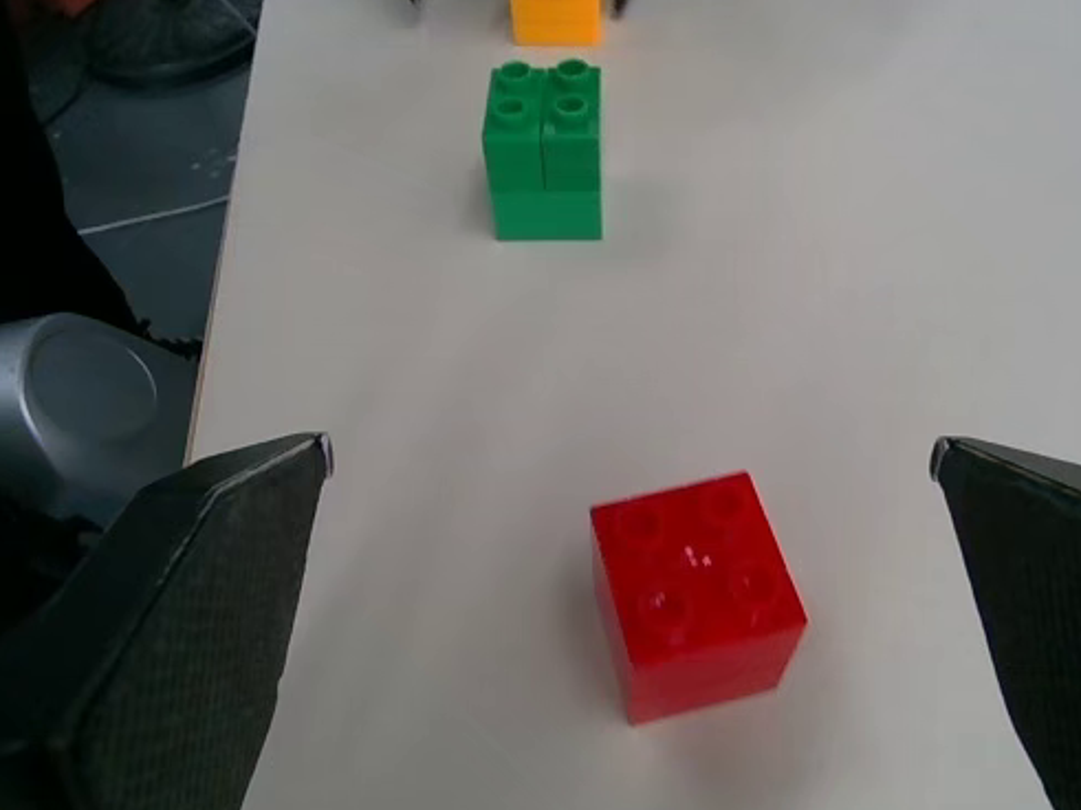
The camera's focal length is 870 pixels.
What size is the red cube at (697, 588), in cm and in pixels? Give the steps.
Physical size ≈ 4.2 cm
Endpoints: (674, 489), (725, 701)
Size in pixels = √((725 - 674)² + (701 - 489)²) = 218 px
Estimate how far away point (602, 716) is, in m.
0.172
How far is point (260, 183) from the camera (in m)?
0.272
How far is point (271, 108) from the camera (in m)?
0.294
